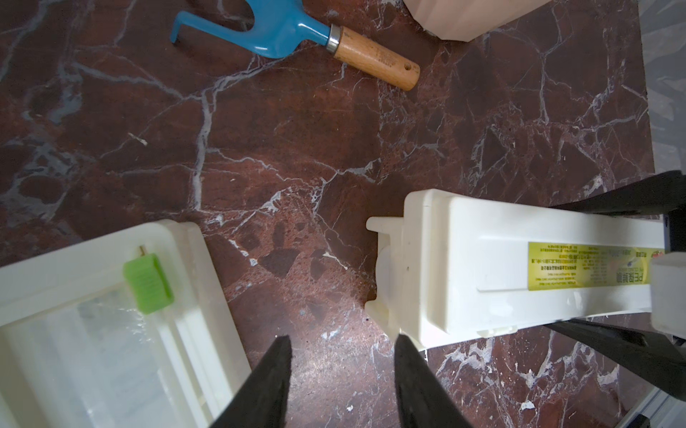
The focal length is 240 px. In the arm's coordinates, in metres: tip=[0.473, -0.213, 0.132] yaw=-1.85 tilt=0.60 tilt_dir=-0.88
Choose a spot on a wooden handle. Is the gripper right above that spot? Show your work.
Wooden handle: pixel (358, 51)
Going straight down, the gripper lands at: (292, 278)
Offset right in the image ≈ 0.050 m
Offset up in the image ≈ 0.177 m
Image right, in the arm's axes = (cos(yaw), sin(yaw)) = (cos(-1.85), sin(-1.85)) = (-0.276, -0.961)
Image up, in the arm's axes = (-sin(yaw), cos(yaw)) = (0.961, -0.276)
Move = offset right × image right + offset up × image up = 0.050 × (-0.276, -0.961) + 0.177 × (0.961, -0.276) = (0.156, -0.097) m
New position = tip + move = (0.473, -0.213) + (0.156, -0.097) = (0.629, -0.310) m
Length of the move = √(0.156² + (-0.097)²) = 0.184 m
Lined up (within 0.02 m)? 0.184 ≥ 0.02, so no
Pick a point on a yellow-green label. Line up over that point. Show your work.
Yellow-green label: pixel (563, 265)
Going straight down, the gripper lands at: (292, 278)
Offset right in the image ≈ 0.162 m
Offset up in the image ≈ 0.017 m
Image right, in the arm's axes = (cos(yaw), sin(yaw)) = (cos(-1.85), sin(-1.85)) = (-0.276, -0.961)
Image up, in the arm's axes = (-sin(yaw), cos(yaw)) = (0.961, -0.276)
Move = offset right × image right + offset up × image up = 0.162 × (-0.276, -0.961) + 0.017 × (0.961, -0.276) = (-0.028, -0.160) m
New position = tip + move = (0.473, -0.213) + (-0.028, -0.160) = (0.445, -0.373) m
Length of the move = √((-0.028)² + (-0.160)²) = 0.162 m
Lined up already (within 0.02 m)? 0.162 ≥ 0.02, so no
